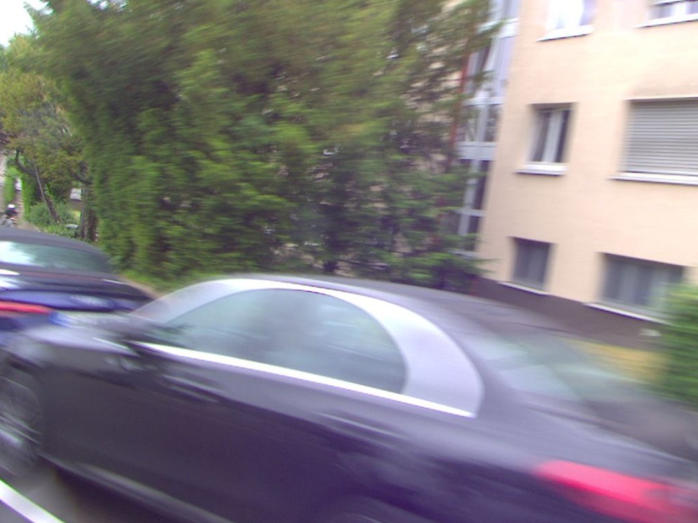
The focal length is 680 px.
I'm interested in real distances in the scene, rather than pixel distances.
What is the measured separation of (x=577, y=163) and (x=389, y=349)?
11.2 meters

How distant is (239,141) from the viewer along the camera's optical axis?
10.3 m

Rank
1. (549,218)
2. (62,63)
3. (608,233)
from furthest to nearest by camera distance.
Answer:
(549,218) → (608,233) → (62,63)

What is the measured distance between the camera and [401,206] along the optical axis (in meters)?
11.2

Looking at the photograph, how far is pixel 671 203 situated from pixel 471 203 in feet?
17.8

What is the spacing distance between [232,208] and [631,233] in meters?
6.87

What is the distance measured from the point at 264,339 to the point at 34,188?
2578cm

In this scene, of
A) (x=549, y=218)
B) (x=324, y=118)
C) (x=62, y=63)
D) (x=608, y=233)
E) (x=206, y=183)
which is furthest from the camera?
(x=549, y=218)

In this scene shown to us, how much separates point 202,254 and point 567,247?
6770 mm

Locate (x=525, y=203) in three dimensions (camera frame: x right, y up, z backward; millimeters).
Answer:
(3714, 1190, -13959)

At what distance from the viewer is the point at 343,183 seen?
10504 mm

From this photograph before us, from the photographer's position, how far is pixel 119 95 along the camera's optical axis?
36.0ft

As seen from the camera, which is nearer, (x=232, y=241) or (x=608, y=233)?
(x=232, y=241)

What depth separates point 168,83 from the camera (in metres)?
10.8

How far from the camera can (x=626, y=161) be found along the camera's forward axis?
39.8 feet

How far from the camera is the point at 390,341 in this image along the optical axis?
2991 mm

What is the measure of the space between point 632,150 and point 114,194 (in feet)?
30.3

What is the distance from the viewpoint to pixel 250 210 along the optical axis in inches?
400

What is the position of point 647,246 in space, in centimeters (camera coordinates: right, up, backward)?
(523, 26, -1134)

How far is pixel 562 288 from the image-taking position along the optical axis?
42.4ft

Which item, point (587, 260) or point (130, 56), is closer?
point (130, 56)

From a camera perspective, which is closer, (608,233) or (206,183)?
(206,183)

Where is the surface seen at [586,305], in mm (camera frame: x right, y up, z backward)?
(4472, -789, -12323)
